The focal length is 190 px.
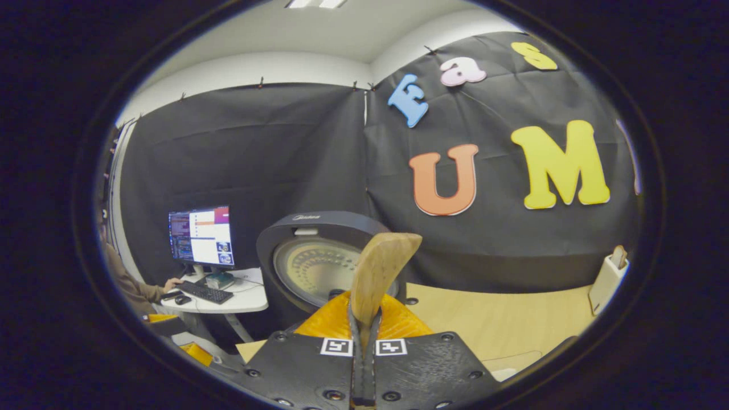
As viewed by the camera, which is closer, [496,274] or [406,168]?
[496,274]

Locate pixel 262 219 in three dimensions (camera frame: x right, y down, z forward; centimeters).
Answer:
(-54.2, -1.4, 91.9)

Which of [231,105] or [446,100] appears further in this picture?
[231,105]

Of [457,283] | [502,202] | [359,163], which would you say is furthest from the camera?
[359,163]

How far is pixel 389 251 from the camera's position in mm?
92

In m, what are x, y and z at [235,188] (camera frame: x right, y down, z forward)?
(-0.747, -0.220, 0.904)

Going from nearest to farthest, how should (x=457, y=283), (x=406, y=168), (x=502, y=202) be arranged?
1. (x=502, y=202)
2. (x=457, y=283)
3. (x=406, y=168)

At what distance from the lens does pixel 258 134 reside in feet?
2.695

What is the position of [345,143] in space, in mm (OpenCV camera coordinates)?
(-97, -522, 1012)

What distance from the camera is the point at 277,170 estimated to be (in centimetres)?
87.2

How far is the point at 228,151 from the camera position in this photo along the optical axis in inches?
33.83

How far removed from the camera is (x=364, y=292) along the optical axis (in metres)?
0.093

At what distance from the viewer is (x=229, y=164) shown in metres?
0.877

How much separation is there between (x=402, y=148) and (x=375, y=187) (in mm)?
289

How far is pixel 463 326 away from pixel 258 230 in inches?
41.62

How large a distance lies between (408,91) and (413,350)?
1109mm

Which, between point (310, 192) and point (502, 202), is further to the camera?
point (310, 192)

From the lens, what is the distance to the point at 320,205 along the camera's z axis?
976 mm

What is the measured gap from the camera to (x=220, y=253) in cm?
70.4

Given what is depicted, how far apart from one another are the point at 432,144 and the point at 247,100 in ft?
3.737

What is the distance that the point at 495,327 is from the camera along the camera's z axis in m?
0.337

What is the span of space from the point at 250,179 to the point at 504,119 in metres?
1.216

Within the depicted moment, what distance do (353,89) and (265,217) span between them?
3.666ft
